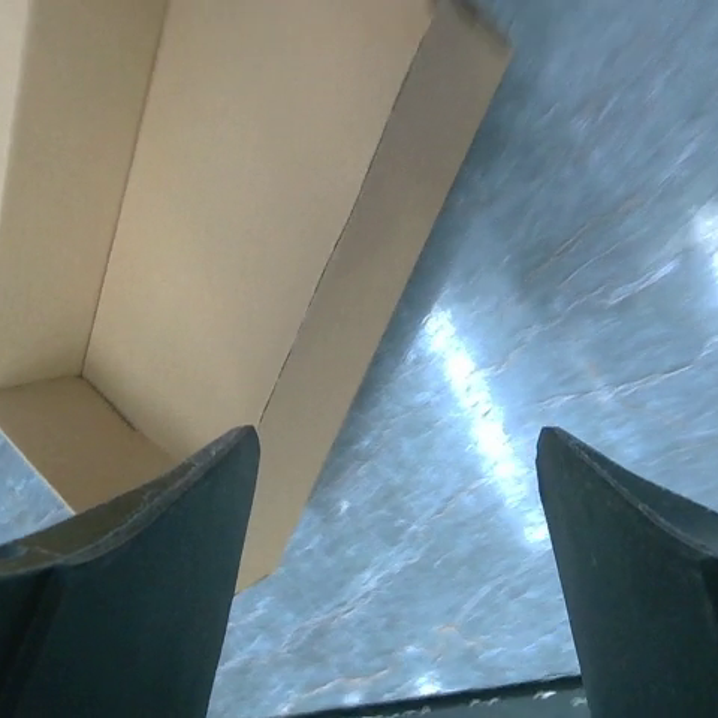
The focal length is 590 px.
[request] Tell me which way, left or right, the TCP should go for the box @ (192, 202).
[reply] Left
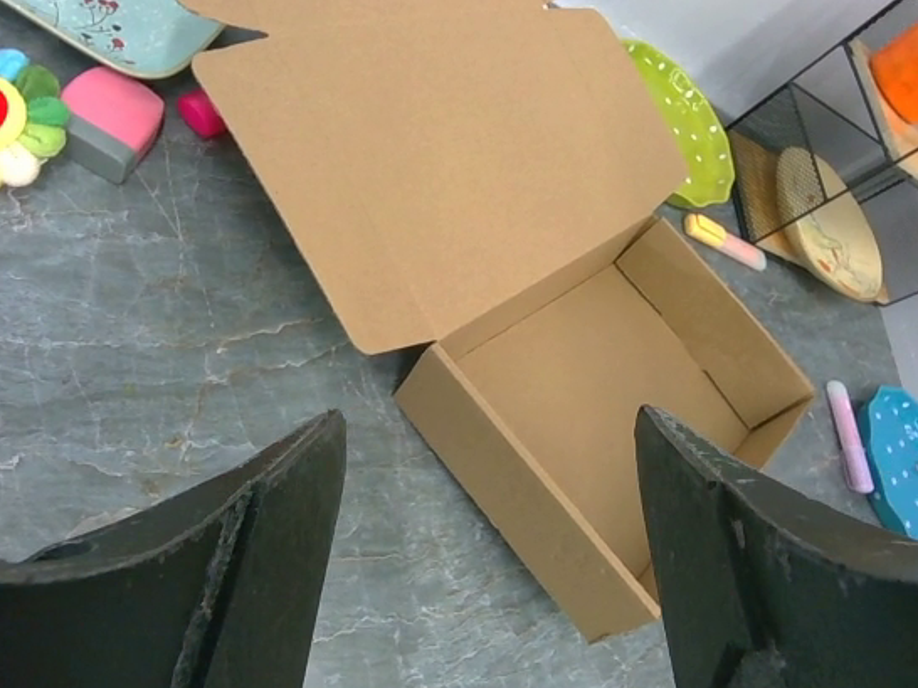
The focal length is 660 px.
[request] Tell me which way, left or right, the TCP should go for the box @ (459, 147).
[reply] Left
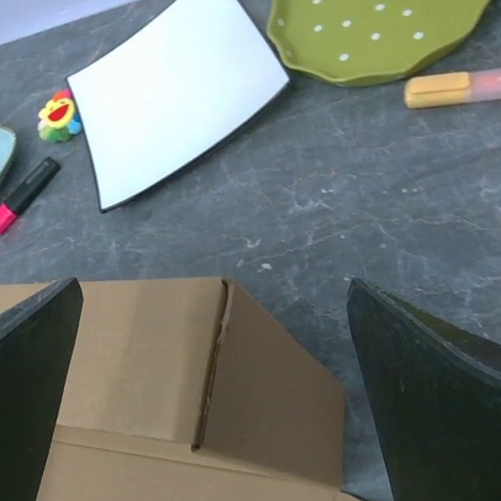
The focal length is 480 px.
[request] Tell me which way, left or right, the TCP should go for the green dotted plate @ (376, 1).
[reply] Right
